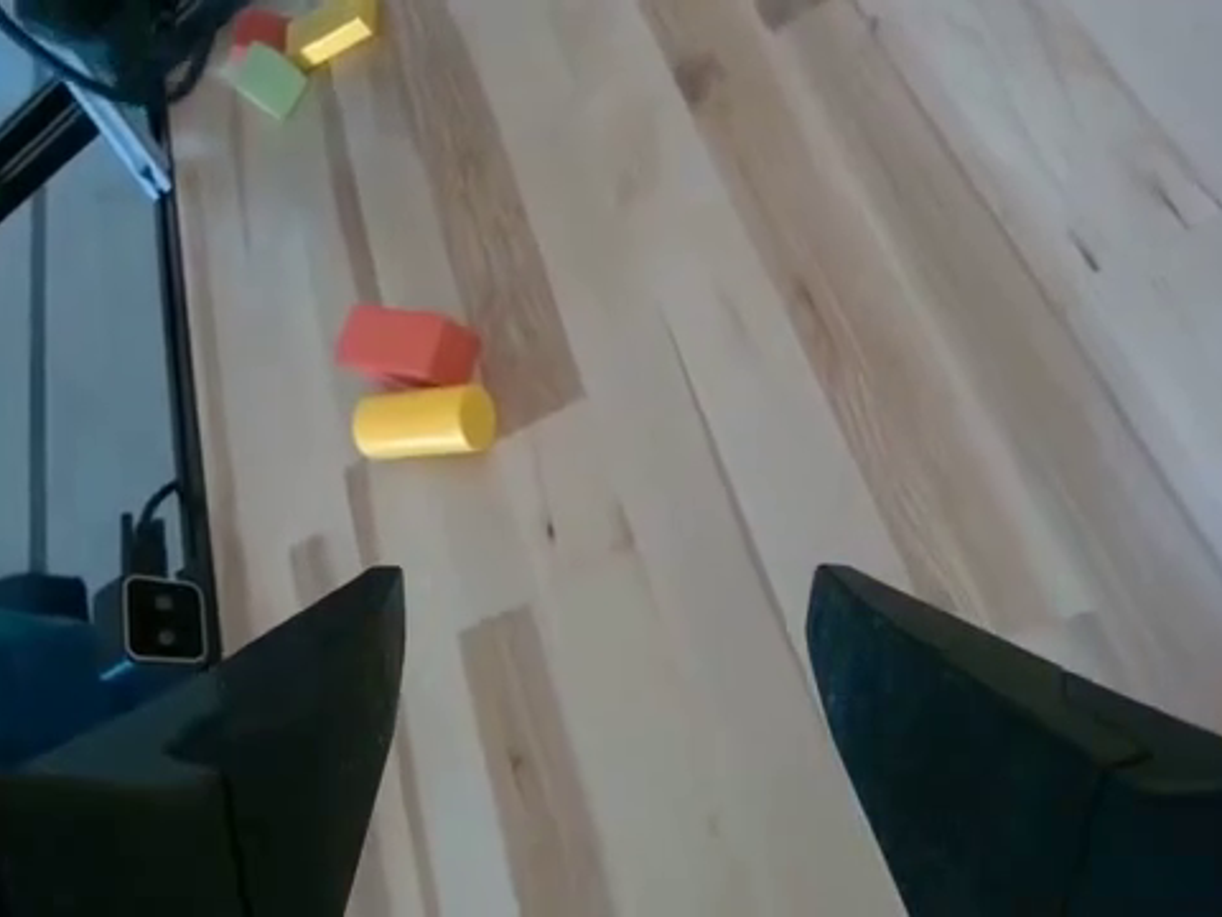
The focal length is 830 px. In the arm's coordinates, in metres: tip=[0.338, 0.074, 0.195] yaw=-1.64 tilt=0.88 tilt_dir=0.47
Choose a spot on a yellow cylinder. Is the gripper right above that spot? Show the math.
Yellow cylinder: at (434, 421)
Going straight down, the gripper lands at: (893, 709)
Offset right in the picture ~ -0.165 m
Offset up in the picture ~ 0.126 m
Picture right, in the arm's axes = (cos(yaw), sin(yaw)) = (cos(-1.64), sin(-1.64)) = (-0.069, -0.998)
Picture up, in the arm's axes = (-sin(yaw), cos(yaw)) = (0.998, -0.069)
Move = offset right * picture right + offset up * picture up = -0.165 * (-0.069, -0.998) + 0.126 * (0.998, -0.069) = (0.137, 0.156) m
Goal = tip + move = (0.338, 0.074) + (0.137, 0.156) = (0.475, 0.230) m
Distance to move = sqrt(0.137**2 + 0.156**2) = 0.208 m
Lined up (within 0.02 m)? 0.208 >= 0.02, so no
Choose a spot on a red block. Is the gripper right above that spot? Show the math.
Red block: at (411, 347)
Going straight down, the gripper lands at: (893, 709)
Offset right in the picture ~ -0.175 m
Offset up in the picture ~ 0.162 m
Picture right, in the arm's axes = (cos(yaw), sin(yaw)) = (cos(-1.64), sin(-1.64)) = (-0.069, -0.998)
Picture up, in the arm's axes = (-sin(yaw), cos(yaw)) = (0.998, -0.069)
Move = offset right * picture right + offset up * picture up = -0.175 * (-0.069, -0.998) + 0.162 * (0.998, -0.069) = (0.174, 0.163) m
Goal = tip + move = (0.338, 0.074) + (0.174, 0.163) = (0.512, 0.237) m
Distance to move = sqrt(0.174**2 + 0.163**2) = 0.238 m
Lined up (within 0.02 m)? 0.238 >= 0.02, so no
